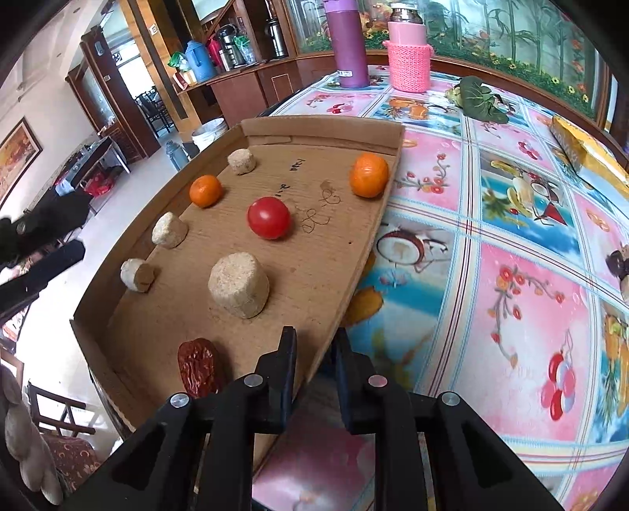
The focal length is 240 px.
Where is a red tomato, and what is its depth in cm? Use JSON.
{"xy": [269, 217], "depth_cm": 15.3}
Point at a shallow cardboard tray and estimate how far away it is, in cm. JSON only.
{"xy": [275, 126], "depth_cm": 24.3}
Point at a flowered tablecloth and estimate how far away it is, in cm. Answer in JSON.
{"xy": [491, 275], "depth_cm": 13.0}
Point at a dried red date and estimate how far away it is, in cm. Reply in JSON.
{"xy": [198, 367], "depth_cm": 11.0}
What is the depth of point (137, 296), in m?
0.174
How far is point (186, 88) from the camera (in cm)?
125.8
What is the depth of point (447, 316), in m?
0.124
